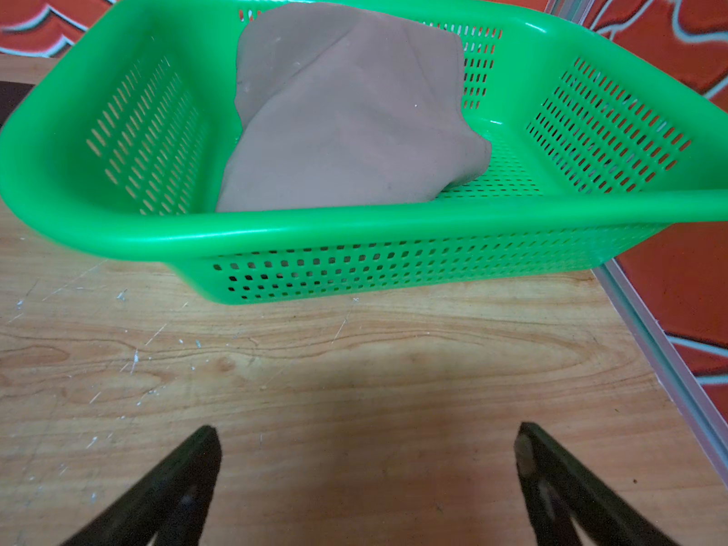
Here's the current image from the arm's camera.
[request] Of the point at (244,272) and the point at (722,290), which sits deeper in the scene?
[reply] The point at (722,290).
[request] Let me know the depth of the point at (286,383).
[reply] 0.173 metres.
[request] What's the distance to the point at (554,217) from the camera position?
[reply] 0.135 metres.
